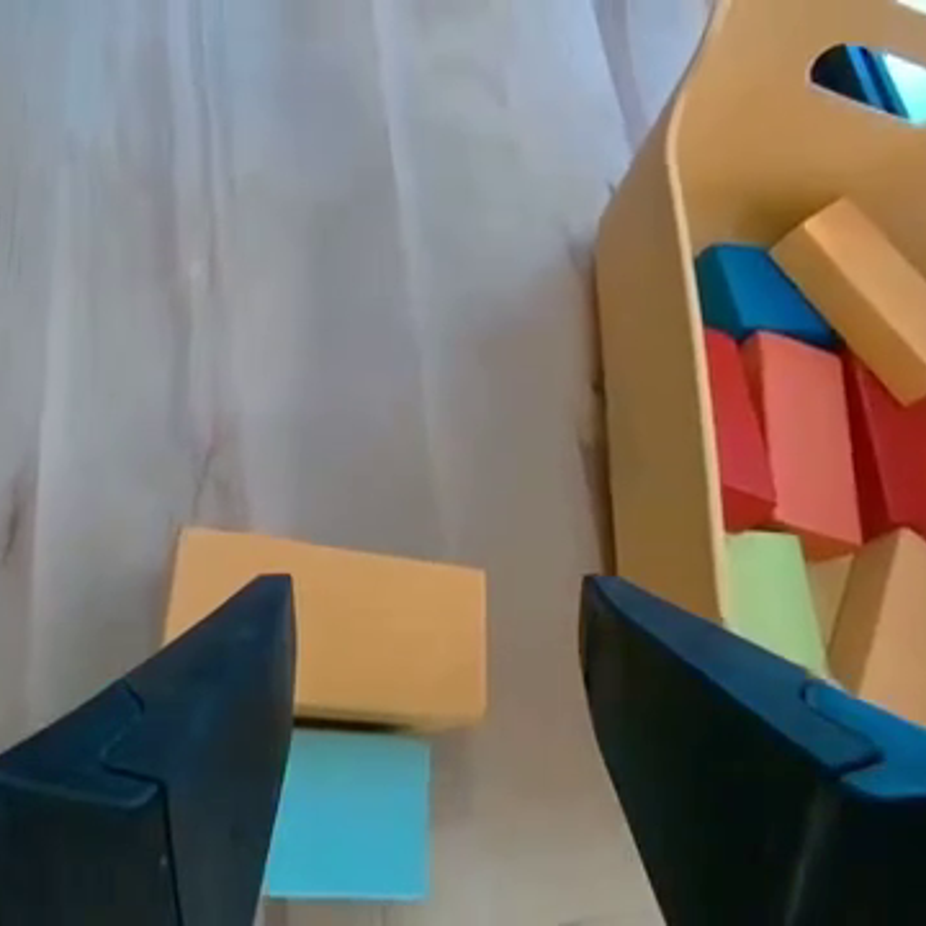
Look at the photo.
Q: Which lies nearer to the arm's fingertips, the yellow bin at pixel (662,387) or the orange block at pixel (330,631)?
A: orange block
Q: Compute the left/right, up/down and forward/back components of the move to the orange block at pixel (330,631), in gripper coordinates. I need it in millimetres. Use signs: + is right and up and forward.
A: [-17, -25, 36]
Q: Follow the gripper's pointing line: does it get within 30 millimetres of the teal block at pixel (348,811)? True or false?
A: false
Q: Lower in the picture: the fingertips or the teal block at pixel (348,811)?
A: the teal block at pixel (348,811)
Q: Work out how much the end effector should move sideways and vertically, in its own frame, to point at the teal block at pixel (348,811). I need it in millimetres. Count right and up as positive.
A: [-14, -57]
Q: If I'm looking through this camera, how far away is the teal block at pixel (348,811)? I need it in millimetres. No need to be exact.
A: 153
